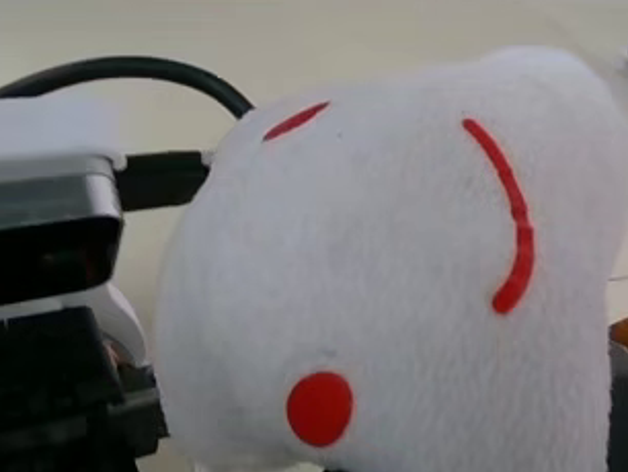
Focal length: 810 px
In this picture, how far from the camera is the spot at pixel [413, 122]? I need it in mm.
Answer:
The camera is 77 mm from the spot at pixel [413, 122].
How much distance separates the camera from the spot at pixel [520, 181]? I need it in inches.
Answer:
It's roughly 2.7 in from the lens.
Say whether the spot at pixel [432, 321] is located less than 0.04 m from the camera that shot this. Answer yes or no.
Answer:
No
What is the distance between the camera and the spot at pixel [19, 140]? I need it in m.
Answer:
The spot at pixel [19, 140] sits about 0.175 m away.
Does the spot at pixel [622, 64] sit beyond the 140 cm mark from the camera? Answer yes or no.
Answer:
No
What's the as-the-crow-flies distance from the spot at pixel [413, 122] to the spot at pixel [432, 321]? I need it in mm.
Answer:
Roughly 22 mm.
